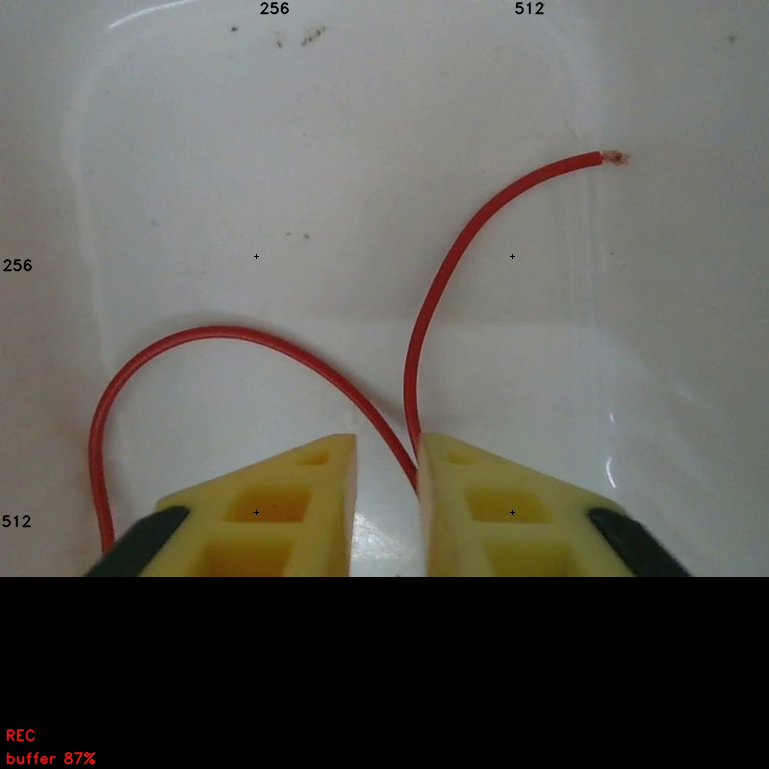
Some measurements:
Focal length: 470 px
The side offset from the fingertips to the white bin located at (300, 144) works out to 2.1 cm to the left.
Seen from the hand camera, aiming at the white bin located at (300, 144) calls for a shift up.
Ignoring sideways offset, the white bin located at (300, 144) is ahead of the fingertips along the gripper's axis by 4.6 cm.
